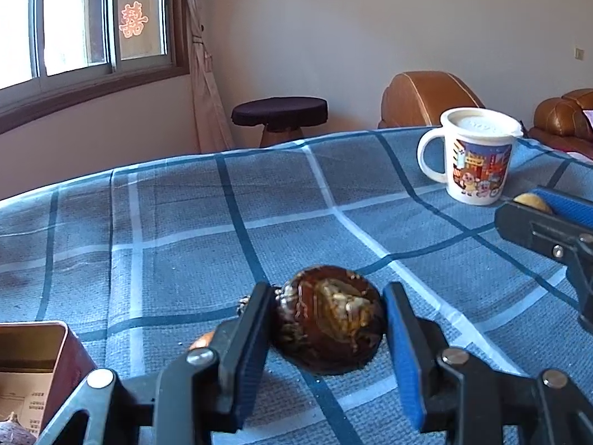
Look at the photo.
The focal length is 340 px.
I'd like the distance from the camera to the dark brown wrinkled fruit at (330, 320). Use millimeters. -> 101 mm, roughly.
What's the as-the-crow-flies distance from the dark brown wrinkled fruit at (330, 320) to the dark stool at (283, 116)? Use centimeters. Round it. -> 196 cm
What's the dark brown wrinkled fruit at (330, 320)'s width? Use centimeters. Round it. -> Probably around 4 cm.
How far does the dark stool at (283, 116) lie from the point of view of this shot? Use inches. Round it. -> 77 in, roughly.
